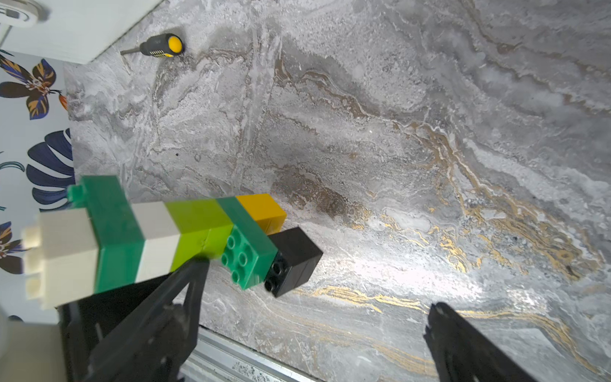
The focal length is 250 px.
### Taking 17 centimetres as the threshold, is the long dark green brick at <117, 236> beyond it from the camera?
No.

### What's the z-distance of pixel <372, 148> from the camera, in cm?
I'd say 23.2 centimetres.

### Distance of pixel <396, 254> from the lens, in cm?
Looks like 23.3 centimetres.

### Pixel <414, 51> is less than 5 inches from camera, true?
No.

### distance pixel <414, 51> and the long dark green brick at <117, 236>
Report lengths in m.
Approximately 0.242 metres.

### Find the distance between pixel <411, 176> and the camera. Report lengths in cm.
Roughly 21.7 centimetres from the viewpoint.

